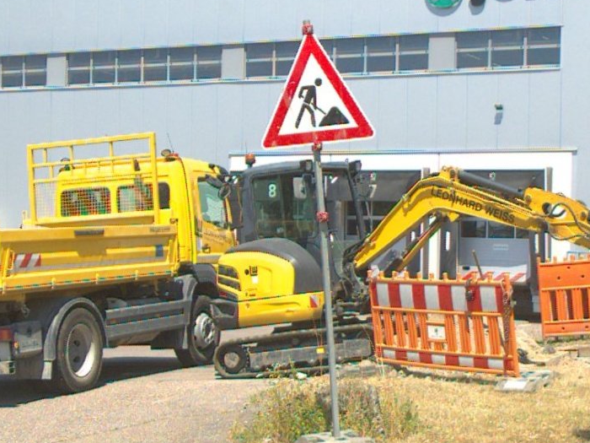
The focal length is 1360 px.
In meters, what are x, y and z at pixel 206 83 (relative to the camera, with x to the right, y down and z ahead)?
(-3.08, -4.52, 46.98)

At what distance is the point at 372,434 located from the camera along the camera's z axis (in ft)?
31.9

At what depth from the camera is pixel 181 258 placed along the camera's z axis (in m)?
18.2

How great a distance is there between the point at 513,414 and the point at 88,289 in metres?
7.29

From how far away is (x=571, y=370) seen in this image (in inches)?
548

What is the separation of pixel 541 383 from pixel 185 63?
35.3 metres

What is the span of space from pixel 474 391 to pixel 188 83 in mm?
35116

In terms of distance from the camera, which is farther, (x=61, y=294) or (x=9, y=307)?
(x=61, y=294)

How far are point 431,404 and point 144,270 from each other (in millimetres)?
5611

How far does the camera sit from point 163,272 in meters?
17.6

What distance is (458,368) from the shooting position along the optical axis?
14.5m

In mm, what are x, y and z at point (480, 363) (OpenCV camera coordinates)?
(1892, 1380, 13868)

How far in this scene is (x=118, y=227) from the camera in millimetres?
16600

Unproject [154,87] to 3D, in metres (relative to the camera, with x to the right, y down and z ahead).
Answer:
(-4.95, -4.48, 47.96)

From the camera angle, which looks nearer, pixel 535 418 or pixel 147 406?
pixel 535 418

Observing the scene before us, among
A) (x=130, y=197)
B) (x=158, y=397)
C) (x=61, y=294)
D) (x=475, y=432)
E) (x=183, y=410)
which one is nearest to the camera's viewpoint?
(x=475, y=432)

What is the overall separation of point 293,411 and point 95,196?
29.5ft

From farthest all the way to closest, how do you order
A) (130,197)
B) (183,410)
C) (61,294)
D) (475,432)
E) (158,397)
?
(130,197) > (61,294) > (158,397) > (183,410) > (475,432)

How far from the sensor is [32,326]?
15048 millimetres

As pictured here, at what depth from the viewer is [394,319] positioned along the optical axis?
48.7 feet

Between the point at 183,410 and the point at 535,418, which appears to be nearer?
the point at 535,418

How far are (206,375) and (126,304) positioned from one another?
51.5 inches

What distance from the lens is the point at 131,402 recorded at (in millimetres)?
14483
